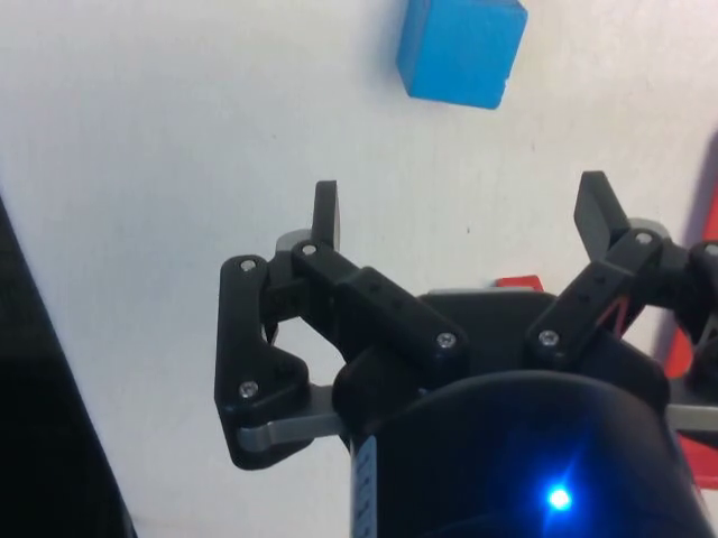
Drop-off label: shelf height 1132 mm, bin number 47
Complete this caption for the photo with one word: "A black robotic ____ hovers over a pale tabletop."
gripper

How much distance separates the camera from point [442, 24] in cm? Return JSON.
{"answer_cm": 32.1}

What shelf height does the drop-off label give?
1132 mm

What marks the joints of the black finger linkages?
Small silver screw heads

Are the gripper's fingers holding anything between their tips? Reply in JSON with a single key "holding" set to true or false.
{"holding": false}

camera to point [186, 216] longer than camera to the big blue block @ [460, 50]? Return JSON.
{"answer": true}

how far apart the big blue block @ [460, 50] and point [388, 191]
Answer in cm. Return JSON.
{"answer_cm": 12.2}

